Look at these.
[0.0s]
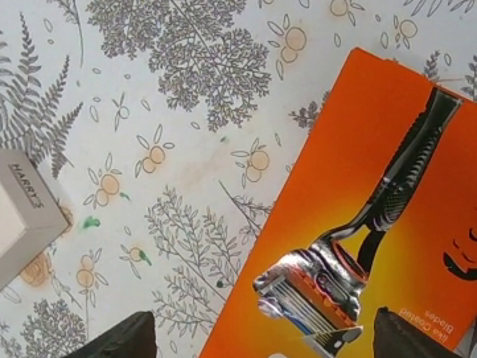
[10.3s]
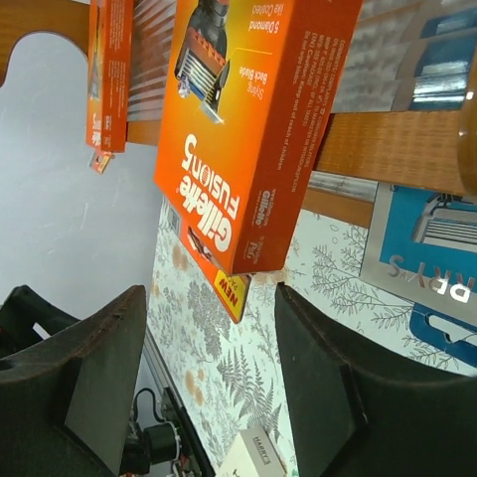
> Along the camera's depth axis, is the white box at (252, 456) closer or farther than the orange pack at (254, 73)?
farther
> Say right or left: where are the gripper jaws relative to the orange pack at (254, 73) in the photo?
left
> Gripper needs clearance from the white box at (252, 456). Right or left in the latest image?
left
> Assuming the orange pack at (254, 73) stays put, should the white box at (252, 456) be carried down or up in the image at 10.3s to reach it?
up
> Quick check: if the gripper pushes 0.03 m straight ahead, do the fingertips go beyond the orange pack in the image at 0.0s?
nope
